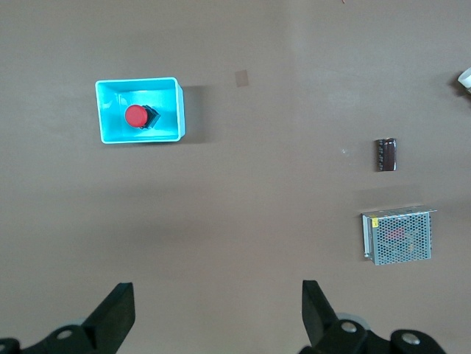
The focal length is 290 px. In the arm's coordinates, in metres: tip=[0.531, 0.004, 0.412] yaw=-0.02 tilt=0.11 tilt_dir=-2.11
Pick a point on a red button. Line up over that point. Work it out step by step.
Red button: pixel (136, 113)
Going straight down, the gripper lands at: (243, 173)
Gap right in the image ≈ -0.181 m
Gap up in the image ≈ 0.117 m
Image right, in the arm's axes = (cos(yaw), sin(yaw)) = (cos(-0.02), sin(-0.02)) = (1.000, -0.020)
Image up, in the arm's axes = (-sin(yaw), cos(yaw)) = (0.020, 1.000)
Move = gap right × image right + gap up × image up = -0.181 × (1.000, -0.020) + 0.117 × (0.020, 1.000) = (-0.179, 0.121) m
Goal = tip + move = (0.531, 0.004) + (-0.179, 0.121) = (0.352, 0.125) m
Distance to move = √((-0.179)² + 0.121²) = 0.216 m
Lined up before the move (within 0.02 m)? 0.216 ≥ 0.02, so no
